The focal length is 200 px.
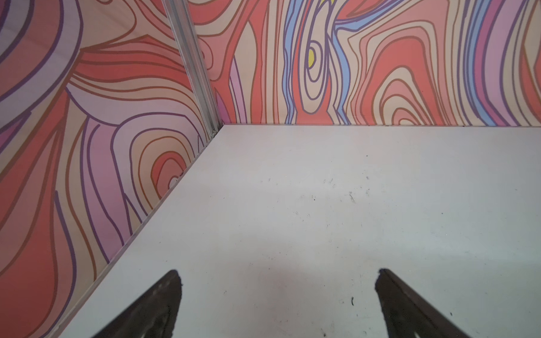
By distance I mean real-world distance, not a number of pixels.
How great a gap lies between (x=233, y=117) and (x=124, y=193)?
0.309 meters

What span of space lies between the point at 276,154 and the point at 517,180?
0.375 metres

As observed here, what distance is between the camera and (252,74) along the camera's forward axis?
48.3 cm

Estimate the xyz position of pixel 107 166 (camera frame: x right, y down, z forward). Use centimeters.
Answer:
(-25.2, -0.4, 32.2)

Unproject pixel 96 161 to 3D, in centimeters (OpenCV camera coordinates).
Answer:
(-25.6, -1.0, 30.8)

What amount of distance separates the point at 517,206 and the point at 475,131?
186 mm

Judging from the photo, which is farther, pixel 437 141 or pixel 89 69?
pixel 437 141

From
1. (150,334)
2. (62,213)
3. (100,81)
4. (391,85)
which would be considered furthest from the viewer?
(391,85)

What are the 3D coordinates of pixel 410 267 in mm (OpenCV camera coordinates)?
(156, 102, 218)

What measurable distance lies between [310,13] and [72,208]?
19.35 inches

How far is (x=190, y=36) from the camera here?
1.471ft

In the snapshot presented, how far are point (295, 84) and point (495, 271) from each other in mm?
431

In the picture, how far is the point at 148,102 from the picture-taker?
1.265ft

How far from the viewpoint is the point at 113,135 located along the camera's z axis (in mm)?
330

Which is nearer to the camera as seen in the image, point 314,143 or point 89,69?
point 89,69

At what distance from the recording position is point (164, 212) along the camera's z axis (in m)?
0.331

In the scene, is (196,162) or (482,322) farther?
(196,162)

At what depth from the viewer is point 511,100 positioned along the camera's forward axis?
0.382 meters

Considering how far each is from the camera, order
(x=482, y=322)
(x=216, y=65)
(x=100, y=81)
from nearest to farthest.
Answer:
(x=482, y=322) → (x=100, y=81) → (x=216, y=65)

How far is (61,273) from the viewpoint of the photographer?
0.274 m

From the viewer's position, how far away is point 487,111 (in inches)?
15.84

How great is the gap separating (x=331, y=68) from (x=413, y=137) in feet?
0.708

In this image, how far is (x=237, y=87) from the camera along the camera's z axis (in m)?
0.511
